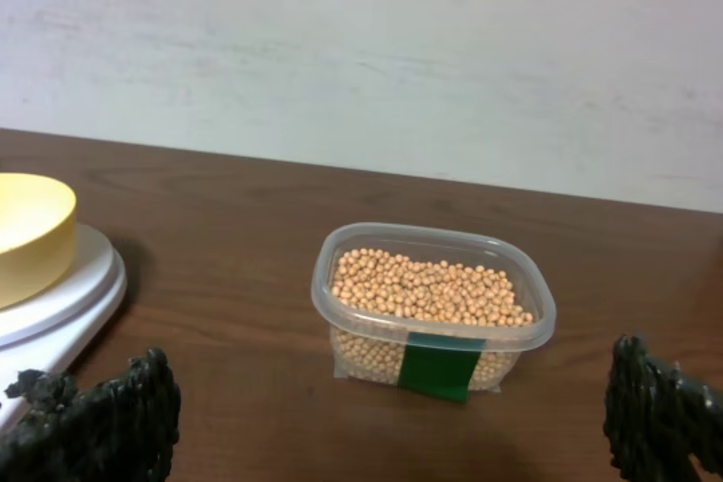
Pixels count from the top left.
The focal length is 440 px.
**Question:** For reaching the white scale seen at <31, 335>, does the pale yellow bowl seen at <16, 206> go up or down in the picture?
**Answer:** down

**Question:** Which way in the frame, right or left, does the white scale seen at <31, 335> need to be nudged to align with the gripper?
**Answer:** right

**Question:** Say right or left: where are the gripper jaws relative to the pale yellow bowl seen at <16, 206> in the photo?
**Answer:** right

